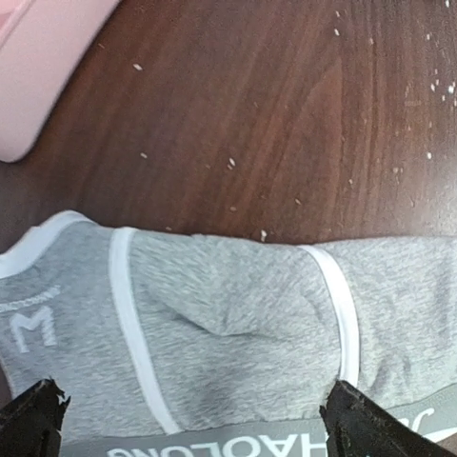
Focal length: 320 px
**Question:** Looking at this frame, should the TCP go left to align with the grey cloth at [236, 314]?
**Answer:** nope

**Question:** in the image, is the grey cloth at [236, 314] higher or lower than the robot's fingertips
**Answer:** higher

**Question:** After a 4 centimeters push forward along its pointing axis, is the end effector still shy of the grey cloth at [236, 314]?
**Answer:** yep

